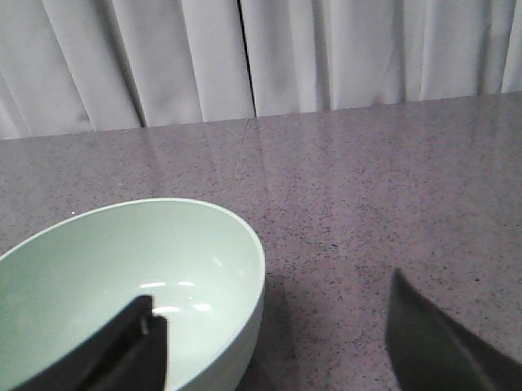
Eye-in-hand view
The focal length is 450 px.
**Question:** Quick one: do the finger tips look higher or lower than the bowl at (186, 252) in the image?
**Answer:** In the image, the finger tips appear lower than the bowl at (186, 252).

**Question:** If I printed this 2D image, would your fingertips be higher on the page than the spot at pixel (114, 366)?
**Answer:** Yes.

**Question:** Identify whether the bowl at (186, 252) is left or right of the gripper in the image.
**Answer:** My answer: left.

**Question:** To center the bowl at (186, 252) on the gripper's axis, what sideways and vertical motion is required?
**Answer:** It's 6.7 cm left and 9.5 cm down in the gripper's frame.

